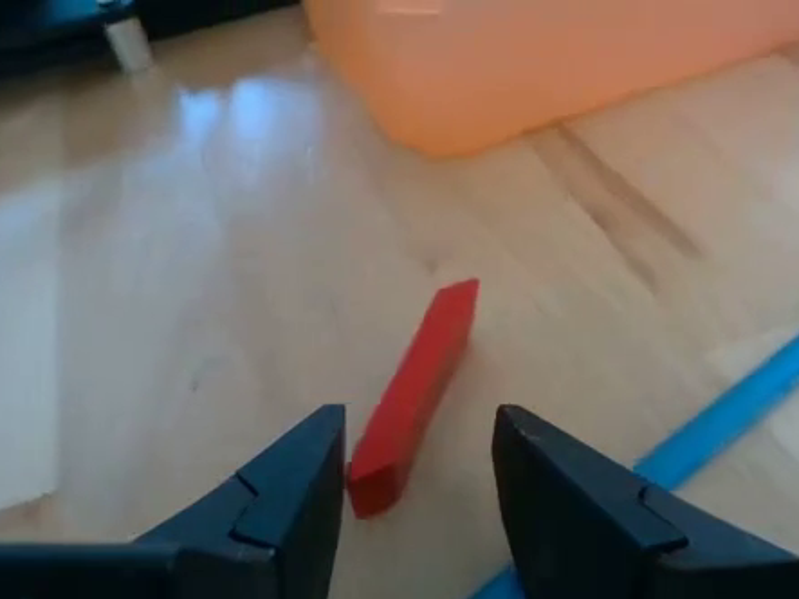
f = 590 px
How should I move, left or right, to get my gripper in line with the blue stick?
right
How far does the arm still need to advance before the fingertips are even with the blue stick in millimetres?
12 mm
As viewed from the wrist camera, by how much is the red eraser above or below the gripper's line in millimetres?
up 4 mm
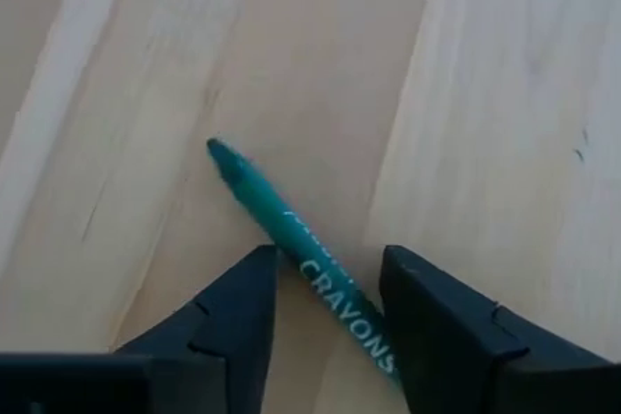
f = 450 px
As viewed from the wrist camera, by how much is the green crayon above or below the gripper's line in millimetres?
up 10 mm
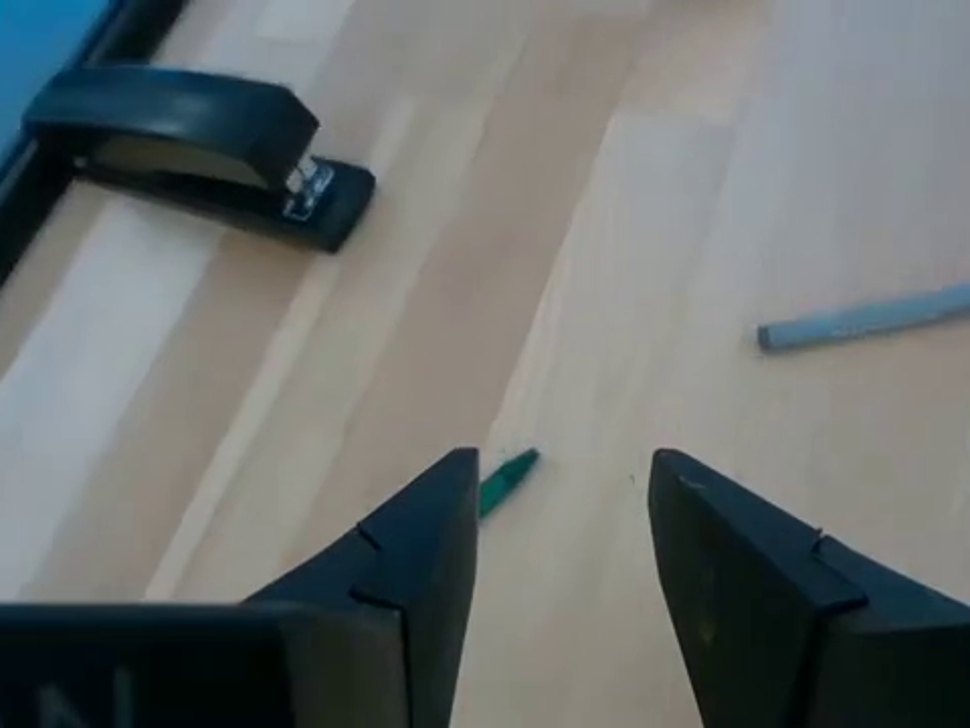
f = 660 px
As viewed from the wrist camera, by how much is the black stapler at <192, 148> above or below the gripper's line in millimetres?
up 51 mm
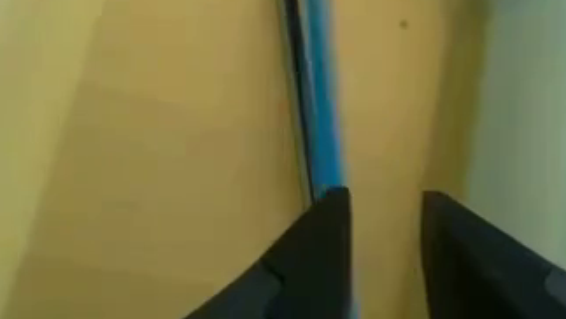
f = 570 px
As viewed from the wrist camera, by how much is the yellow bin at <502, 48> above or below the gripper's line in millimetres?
up 18 mm
